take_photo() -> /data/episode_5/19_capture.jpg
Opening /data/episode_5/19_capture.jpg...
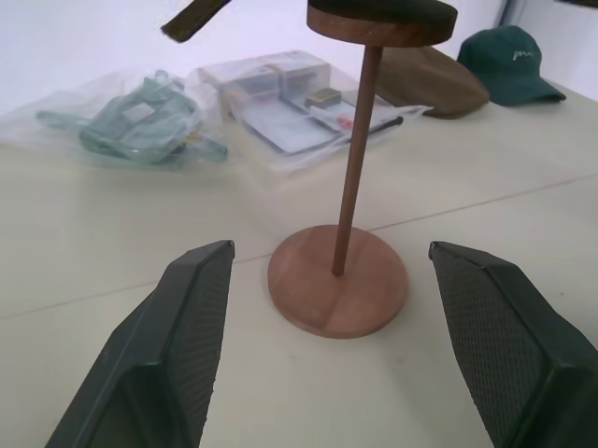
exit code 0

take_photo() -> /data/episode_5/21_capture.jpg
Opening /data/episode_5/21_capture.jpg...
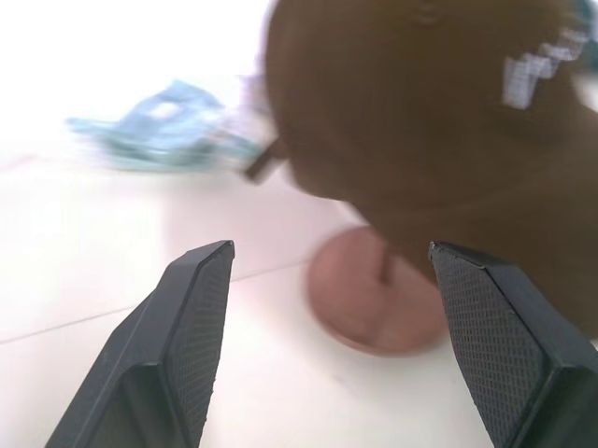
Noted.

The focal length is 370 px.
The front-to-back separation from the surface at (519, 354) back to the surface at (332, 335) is 9.1 inches.
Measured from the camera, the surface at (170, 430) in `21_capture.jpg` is 2.5 inches away.
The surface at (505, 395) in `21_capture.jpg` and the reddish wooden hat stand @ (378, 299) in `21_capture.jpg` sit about 9.7 inches from each other.
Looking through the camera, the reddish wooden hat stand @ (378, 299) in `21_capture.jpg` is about 12.2 inches away.
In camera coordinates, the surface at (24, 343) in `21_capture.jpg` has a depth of 12.0 inches.
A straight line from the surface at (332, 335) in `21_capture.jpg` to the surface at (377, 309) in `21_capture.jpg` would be 1.7 inches long.
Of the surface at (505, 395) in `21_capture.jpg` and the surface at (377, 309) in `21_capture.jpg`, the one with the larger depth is the surface at (377, 309) in `21_capture.jpg`.
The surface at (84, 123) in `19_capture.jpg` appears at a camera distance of 20.0 inches.
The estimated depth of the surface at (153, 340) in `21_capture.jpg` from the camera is 2.4 inches.
